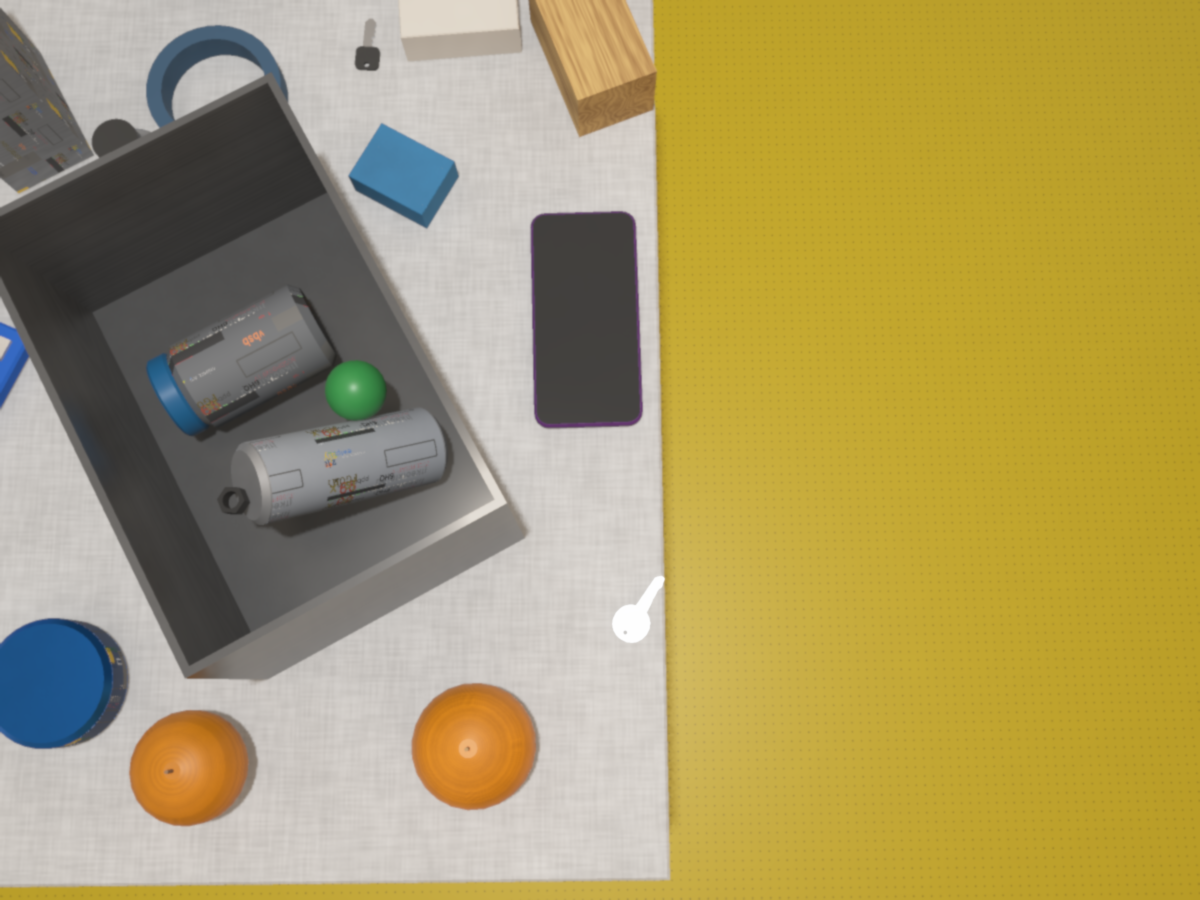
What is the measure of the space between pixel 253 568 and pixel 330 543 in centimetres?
5.5

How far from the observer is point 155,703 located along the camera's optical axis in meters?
0.83

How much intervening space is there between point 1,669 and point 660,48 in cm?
134.0

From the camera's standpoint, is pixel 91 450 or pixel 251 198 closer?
pixel 91 450

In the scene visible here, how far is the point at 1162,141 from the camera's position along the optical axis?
1.78 meters

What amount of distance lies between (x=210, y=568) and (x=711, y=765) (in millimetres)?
955

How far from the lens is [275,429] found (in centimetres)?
86.6

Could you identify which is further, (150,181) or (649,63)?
(649,63)

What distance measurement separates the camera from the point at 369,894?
1.59 metres

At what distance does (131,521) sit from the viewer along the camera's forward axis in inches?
27.89

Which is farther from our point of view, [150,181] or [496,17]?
[496,17]

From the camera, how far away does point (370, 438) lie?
79.1 cm

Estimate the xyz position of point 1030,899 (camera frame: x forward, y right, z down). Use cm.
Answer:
(158.7, 55.9, 58.3)

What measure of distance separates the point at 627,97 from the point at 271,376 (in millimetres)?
320

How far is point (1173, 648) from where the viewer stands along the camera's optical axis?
1647 millimetres

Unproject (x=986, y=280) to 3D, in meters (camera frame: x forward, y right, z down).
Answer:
(1.744, 0.551, -0.242)

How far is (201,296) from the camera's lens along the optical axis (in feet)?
2.90
